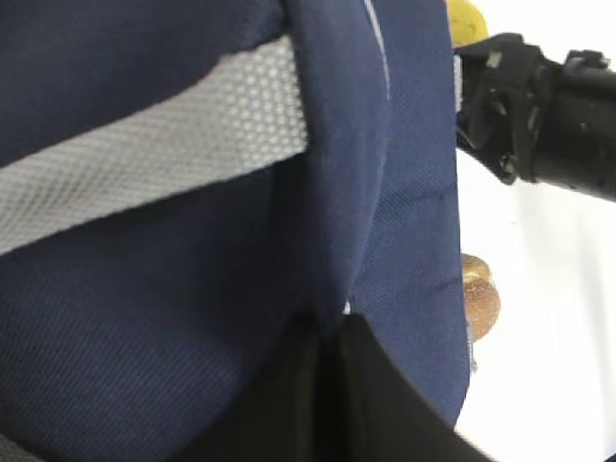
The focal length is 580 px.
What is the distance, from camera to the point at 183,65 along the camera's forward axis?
107 mm

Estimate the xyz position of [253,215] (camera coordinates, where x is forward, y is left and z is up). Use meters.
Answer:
(0.120, 0.011, 0.003)

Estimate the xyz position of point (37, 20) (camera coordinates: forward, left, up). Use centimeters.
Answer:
(11.6, 5.3, 4.2)

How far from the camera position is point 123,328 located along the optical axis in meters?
0.117

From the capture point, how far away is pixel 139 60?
0.110 m

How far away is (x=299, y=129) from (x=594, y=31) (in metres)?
0.487

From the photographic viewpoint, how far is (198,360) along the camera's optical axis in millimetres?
121

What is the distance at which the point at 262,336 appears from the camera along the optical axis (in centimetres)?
12.3

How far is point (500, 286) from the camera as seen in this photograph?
1.615ft

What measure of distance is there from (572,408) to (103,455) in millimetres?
531

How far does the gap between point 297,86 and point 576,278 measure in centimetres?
50.1

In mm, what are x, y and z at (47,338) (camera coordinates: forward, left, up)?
(115, 51, -21)

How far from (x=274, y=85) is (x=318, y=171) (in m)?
0.018

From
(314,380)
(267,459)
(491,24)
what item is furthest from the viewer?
(491,24)

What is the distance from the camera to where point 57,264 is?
11.5 centimetres

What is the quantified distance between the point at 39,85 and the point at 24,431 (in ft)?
0.227

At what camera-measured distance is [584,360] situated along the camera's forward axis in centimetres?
54.6

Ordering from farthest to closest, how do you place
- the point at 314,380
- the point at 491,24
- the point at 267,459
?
1. the point at 491,24
2. the point at 314,380
3. the point at 267,459

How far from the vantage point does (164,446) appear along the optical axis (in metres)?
0.120

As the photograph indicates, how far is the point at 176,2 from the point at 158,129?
0.026m

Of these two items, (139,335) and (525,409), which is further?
(525,409)

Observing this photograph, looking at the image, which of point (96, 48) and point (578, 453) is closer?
point (96, 48)

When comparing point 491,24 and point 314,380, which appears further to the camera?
point 491,24
